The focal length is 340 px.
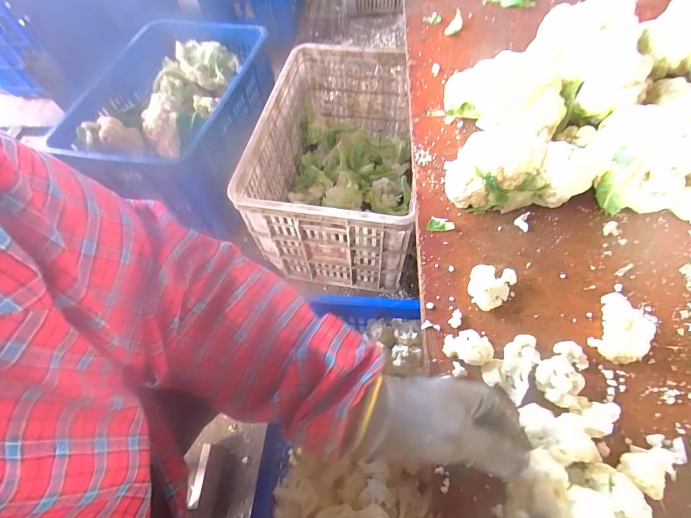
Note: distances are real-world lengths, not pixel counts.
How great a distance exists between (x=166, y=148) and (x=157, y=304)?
0.73m

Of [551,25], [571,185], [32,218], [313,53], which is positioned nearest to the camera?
[32,218]

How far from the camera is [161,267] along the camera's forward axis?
24.9 cm

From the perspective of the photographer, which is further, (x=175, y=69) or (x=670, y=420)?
(x=175, y=69)

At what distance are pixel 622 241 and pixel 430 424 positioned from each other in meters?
0.40

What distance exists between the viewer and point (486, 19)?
736 millimetres

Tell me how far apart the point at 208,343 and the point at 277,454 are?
0.30 metres

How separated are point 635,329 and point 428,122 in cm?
42.7

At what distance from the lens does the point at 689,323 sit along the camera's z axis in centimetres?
39.4

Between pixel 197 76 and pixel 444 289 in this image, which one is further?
pixel 197 76

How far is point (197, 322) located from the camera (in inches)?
10.55

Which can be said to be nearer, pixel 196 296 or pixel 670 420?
pixel 196 296

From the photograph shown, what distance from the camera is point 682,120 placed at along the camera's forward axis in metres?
0.46

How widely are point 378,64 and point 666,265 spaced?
72.9 centimetres

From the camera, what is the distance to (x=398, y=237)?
640 millimetres

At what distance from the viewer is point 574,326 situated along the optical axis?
15.77 inches

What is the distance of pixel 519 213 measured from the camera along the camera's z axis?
1.576ft

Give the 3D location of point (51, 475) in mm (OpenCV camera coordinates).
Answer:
(-155, 114, 181)

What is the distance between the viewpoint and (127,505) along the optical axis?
0.22 metres

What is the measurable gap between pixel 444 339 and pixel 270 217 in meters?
0.41

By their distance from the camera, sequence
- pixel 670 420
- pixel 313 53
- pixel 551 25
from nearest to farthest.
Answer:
pixel 670 420 → pixel 551 25 → pixel 313 53

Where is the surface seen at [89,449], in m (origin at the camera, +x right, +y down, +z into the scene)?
(-0.152, 0.114, 0.204)

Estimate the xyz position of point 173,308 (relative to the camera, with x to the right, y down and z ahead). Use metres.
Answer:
(-0.124, 0.036, 0.249)
